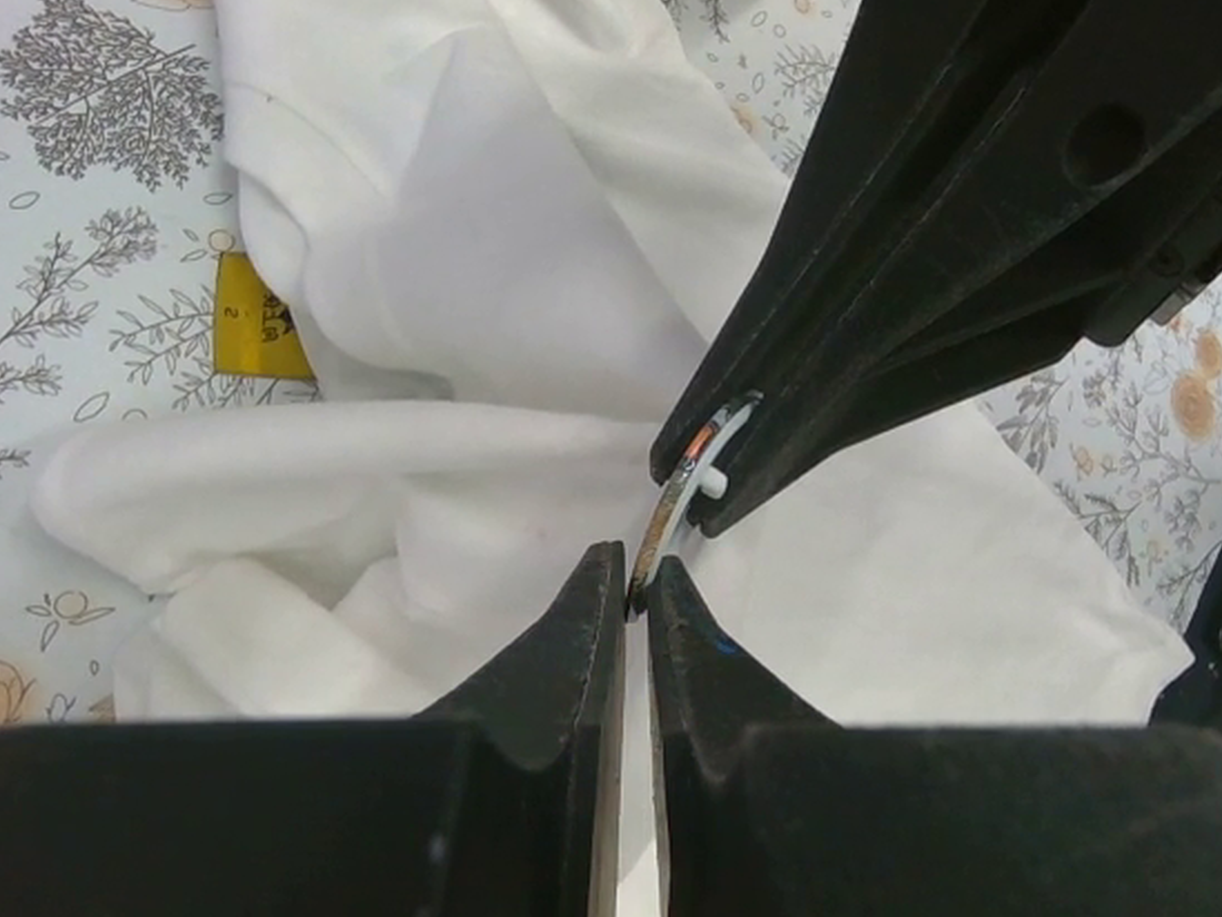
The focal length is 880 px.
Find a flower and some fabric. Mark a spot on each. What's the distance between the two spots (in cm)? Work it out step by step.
Flower: at (1194, 408), depth ≈ 49.9 cm
Fabric: at (412, 130), depth ≈ 28.4 cm
Offset in the image plane ≈ 40.0 cm
Depth offset = 49.9 - 28.4 = 21.5 cm
Distance = sqrt(offset in the image plane^2 + depth offset^2) = sqrt(40.0^2 + 21.5^2) = 45.4 cm
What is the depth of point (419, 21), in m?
0.300
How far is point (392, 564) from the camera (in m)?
0.238
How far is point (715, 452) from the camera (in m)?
0.143
